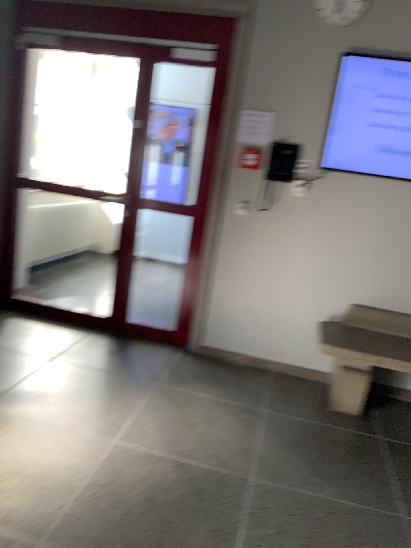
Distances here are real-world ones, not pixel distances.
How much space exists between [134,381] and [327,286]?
4.83 ft

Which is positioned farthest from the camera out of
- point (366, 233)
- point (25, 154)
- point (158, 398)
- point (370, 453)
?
point (25, 154)

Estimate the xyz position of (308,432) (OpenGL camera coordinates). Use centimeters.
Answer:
(59, -93, -266)

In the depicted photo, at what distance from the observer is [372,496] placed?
218 centimetres

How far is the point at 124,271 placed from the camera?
11.8ft

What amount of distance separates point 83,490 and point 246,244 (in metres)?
1.95

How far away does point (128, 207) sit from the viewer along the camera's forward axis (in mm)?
3469

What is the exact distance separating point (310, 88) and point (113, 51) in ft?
4.69

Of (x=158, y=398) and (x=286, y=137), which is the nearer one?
(x=158, y=398)

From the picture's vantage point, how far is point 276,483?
2164 mm

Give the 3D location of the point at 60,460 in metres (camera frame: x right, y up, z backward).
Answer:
(-0.67, -0.85, -2.09)

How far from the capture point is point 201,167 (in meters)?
3.33

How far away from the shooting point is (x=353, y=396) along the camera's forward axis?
9.50ft

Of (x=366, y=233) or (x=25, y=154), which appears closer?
(x=366, y=233)

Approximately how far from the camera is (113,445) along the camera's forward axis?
2262 millimetres

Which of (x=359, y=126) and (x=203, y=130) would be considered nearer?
(x=359, y=126)

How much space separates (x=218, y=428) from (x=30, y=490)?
1.04 meters

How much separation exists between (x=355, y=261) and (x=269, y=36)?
1605mm

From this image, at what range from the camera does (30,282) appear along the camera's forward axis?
4.74 metres

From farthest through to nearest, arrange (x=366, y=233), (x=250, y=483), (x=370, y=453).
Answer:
1. (x=366, y=233)
2. (x=370, y=453)
3. (x=250, y=483)

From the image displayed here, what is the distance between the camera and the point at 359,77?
2.91m

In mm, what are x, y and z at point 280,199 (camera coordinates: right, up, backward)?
(517, 512, -3215)

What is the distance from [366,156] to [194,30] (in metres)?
1.45
